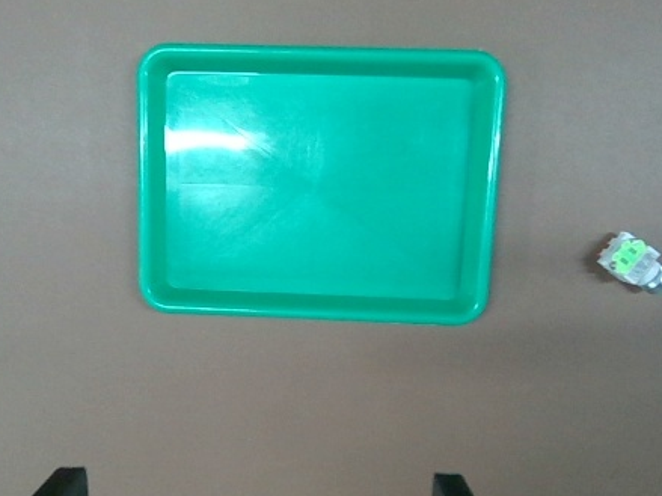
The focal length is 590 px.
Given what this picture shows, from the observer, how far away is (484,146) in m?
0.561

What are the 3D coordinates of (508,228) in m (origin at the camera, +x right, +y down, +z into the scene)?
(0.174, -0.018, 0.587)

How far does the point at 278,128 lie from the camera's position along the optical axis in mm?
573

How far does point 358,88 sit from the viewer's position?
0.570 m

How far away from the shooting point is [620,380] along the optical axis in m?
0.605

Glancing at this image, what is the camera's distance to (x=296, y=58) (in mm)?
552

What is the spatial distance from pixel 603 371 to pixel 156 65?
536mm

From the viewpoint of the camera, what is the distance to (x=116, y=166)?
1.884ft

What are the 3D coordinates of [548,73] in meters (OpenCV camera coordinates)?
(0.203, -0.164, 0.572)

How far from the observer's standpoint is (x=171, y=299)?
0.573 meters

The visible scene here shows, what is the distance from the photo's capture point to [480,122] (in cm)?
56.6

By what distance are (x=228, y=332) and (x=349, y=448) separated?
0.583ft

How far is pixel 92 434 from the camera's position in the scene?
0.604 m

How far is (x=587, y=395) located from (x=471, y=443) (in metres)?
0.128

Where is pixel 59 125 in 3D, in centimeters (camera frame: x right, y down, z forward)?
(-26.8, -12.1, 56.9)

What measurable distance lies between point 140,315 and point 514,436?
0.409 meters

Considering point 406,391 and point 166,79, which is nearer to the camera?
point 166,79

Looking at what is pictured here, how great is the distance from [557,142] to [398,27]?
18.6cm

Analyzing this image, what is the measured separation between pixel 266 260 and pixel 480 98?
0.838 ft
